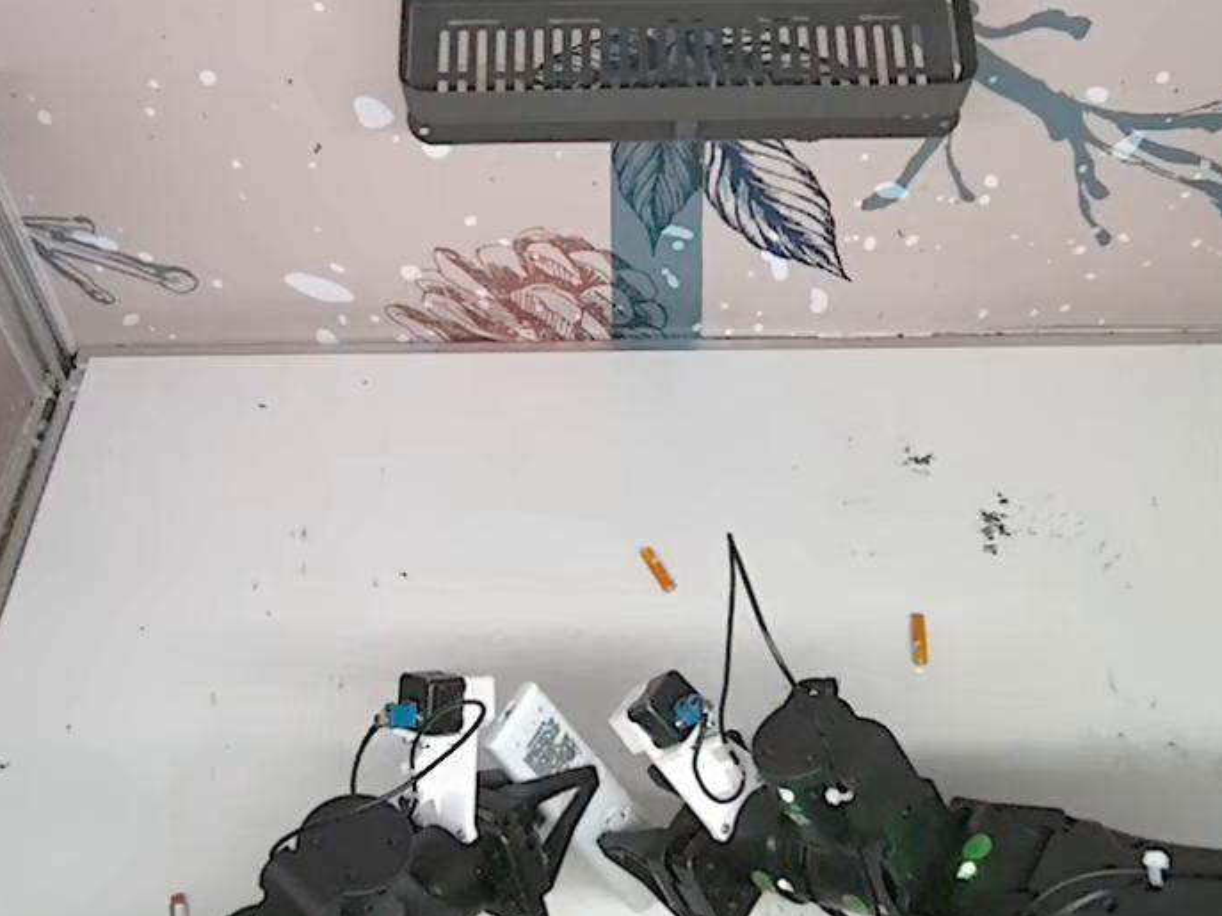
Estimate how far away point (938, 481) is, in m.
1.15
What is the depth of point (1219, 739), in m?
0.96
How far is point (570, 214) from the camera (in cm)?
119.2
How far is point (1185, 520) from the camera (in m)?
1.11
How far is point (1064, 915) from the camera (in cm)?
57.3
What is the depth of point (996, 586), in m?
1.08
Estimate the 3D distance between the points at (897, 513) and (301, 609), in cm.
51.3
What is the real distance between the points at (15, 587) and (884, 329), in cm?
83.3
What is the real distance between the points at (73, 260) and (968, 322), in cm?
87.2
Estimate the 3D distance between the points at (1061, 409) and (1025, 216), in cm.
18.3
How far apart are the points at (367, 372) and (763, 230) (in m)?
0.40
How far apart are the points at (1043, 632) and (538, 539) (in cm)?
42.1
